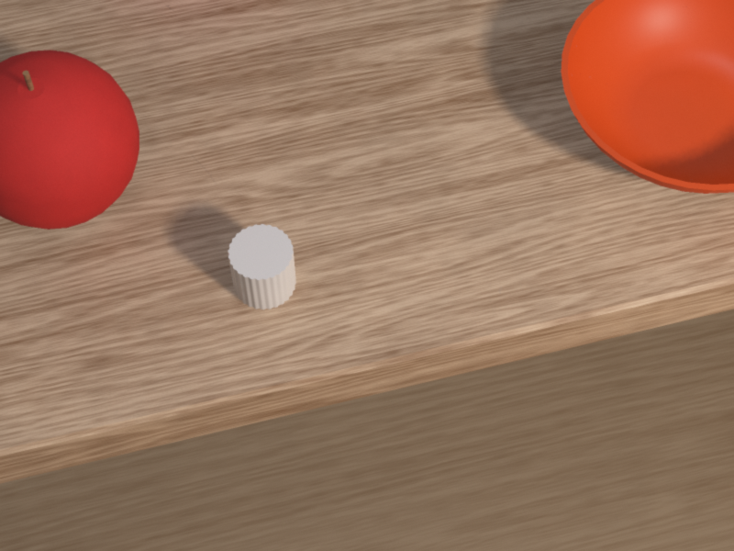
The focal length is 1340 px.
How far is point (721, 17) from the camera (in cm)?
64.6
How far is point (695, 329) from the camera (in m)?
1.301
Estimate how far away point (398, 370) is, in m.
0.581
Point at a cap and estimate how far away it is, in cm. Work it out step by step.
Position in the image: (262, 266)
Endpoints: (258, 225), (266, 308)
Span in the image = sqrt((266 - 258)^2 + (308 - 225)^2) = 83 px
Real span ≈ 3.6 cm
Distance from the camera = focal length * real span / span in the image = 1340 * 3.6 / 83 = 58.1 cm
